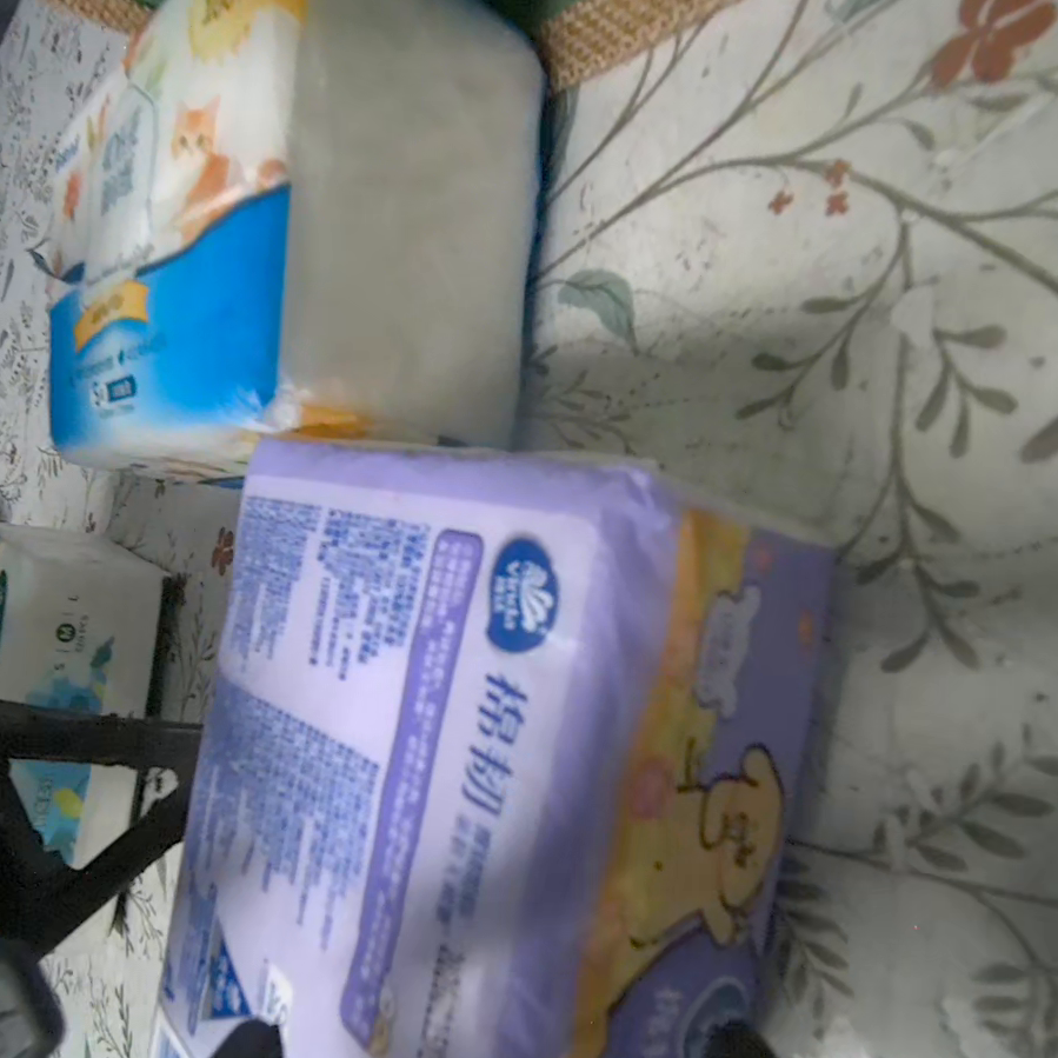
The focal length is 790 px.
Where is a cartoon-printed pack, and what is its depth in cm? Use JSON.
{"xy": [499, 763], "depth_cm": 9.4}
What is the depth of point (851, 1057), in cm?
11.8
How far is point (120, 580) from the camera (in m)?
0.29
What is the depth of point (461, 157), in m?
0.16
